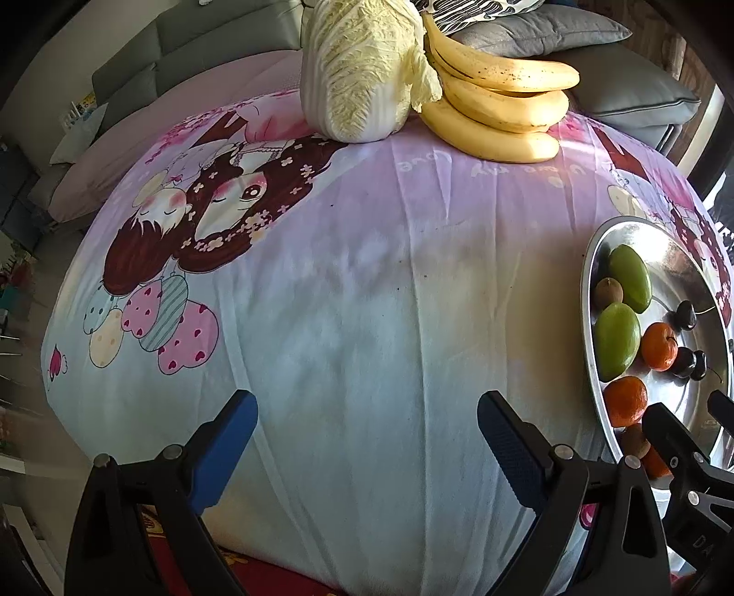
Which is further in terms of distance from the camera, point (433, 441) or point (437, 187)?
point (437, 187)

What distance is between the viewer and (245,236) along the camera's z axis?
0.726ft

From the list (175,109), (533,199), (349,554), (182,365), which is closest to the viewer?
(349,554)

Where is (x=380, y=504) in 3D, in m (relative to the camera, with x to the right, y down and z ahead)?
(0.008, 0.107, 0.134)

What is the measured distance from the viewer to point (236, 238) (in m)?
0.223

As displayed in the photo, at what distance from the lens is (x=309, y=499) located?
0.138 meters

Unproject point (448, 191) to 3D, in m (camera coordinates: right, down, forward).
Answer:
(0.069, -0.104, 0.212)

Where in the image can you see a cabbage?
(358,69)

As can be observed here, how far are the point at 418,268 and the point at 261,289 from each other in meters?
0.115

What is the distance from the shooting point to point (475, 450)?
5.46 inches

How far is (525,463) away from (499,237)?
6.67 inches

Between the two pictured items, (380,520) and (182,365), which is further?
(182,365)

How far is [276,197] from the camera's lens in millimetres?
235

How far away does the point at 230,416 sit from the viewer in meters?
0.089

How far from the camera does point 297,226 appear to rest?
0.709ft

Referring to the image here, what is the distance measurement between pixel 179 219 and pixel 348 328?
0.236 m

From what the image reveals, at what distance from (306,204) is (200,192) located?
0.146 metres

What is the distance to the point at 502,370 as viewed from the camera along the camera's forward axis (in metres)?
0.155
